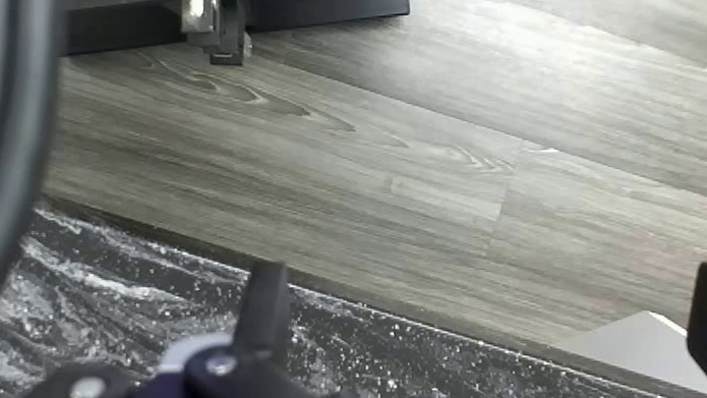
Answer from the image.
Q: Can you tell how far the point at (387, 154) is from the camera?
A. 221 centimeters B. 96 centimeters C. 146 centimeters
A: C
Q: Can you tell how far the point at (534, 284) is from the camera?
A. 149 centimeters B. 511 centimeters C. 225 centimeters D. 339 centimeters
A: A
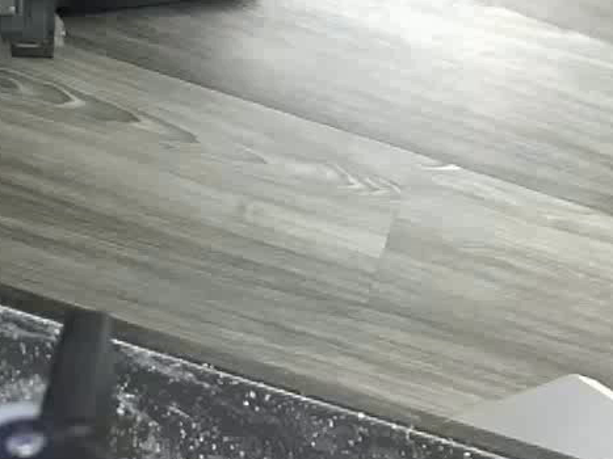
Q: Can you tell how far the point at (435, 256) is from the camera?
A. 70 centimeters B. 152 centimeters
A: B
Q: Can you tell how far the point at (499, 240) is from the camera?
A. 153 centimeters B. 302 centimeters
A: A
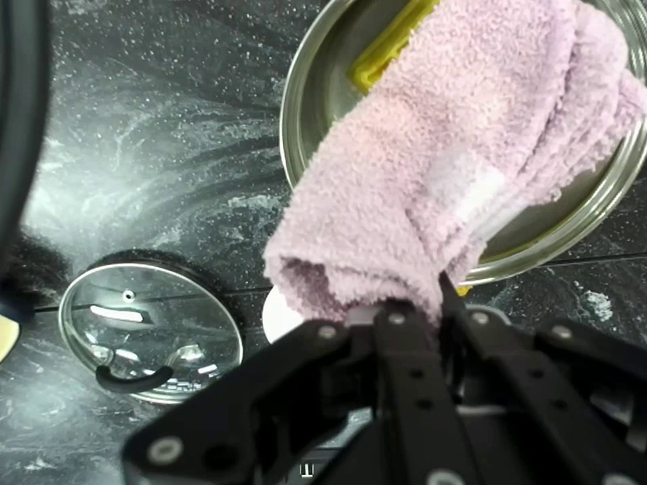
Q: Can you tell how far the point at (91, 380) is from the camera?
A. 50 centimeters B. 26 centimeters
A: A
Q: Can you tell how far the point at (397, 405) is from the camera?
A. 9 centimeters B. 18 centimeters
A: A
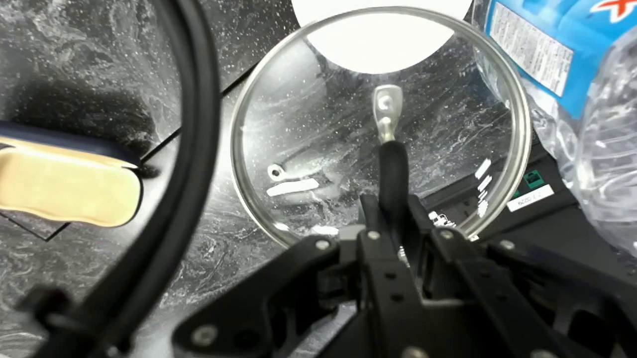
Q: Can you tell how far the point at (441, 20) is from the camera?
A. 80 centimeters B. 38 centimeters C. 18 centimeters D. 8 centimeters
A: C
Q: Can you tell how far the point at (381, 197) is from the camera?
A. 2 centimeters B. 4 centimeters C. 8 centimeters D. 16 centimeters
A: D
